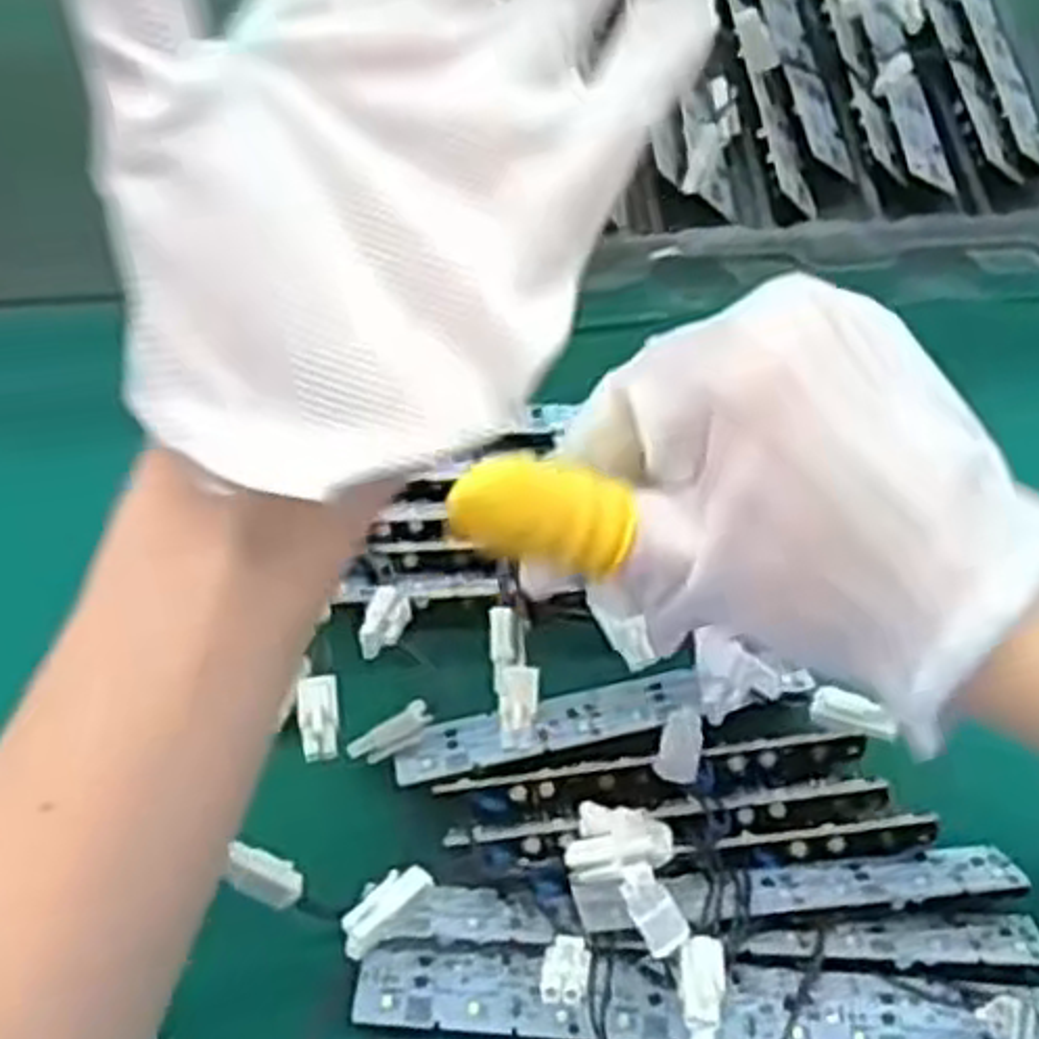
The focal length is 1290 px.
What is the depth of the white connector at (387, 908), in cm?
31.0
